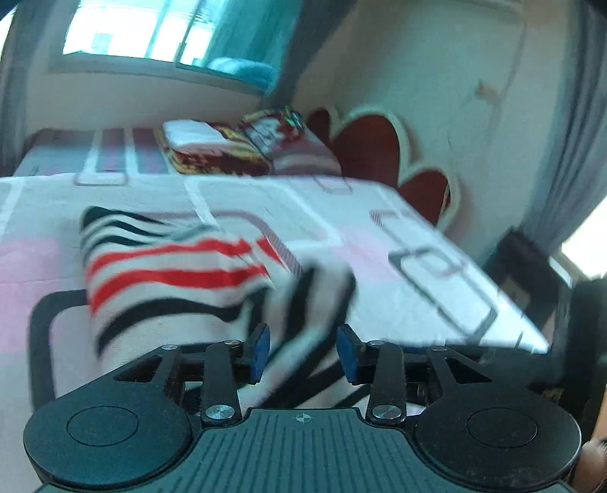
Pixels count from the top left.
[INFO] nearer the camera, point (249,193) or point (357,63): point (249,193)
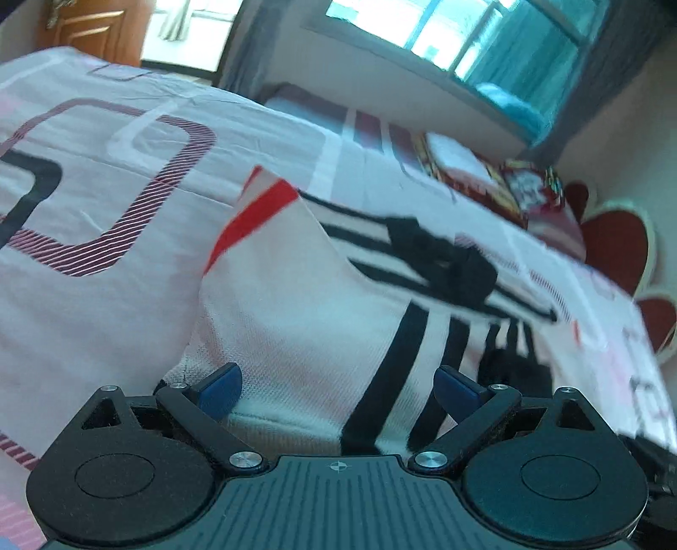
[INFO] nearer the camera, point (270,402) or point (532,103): point (270,402)
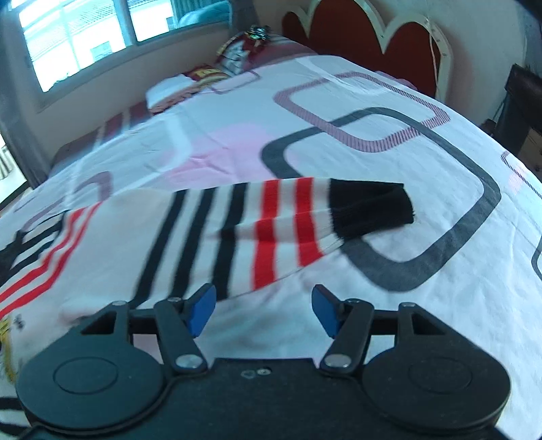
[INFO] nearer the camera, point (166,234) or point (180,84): point (166,234)
